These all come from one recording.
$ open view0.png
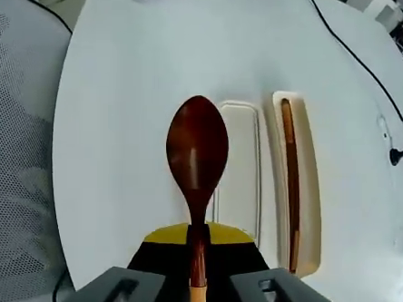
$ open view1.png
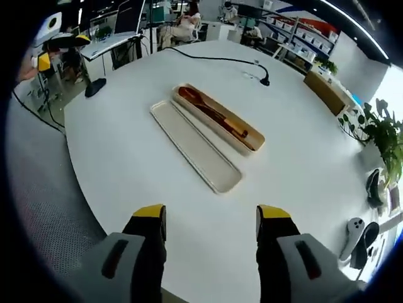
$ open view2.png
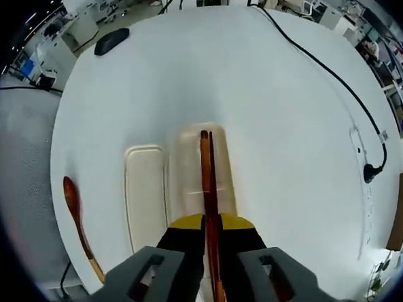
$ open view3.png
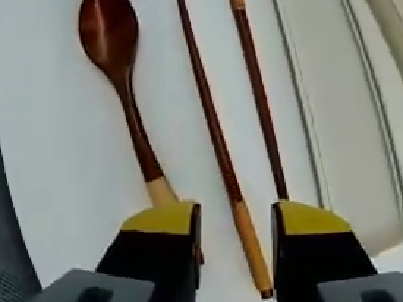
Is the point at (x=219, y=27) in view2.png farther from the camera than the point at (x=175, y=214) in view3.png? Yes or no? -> yes
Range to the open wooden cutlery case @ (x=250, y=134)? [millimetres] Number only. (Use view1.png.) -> 257
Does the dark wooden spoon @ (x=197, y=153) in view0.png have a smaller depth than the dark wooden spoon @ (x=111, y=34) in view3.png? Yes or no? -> yes
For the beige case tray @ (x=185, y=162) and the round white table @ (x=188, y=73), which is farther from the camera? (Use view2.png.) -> round white table
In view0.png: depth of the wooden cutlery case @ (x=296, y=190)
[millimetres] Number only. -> 213
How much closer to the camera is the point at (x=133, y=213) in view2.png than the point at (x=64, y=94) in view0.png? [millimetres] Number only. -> 77
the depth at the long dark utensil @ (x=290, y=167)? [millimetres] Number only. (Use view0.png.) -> 220
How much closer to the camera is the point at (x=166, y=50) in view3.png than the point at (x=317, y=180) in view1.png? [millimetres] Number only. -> 43
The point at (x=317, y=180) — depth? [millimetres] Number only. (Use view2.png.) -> 138
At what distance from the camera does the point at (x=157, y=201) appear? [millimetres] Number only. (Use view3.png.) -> 171
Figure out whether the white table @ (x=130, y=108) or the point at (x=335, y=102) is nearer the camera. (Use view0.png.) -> white table @ (x=130, y=108)
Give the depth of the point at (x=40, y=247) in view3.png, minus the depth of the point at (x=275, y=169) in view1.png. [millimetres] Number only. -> -57
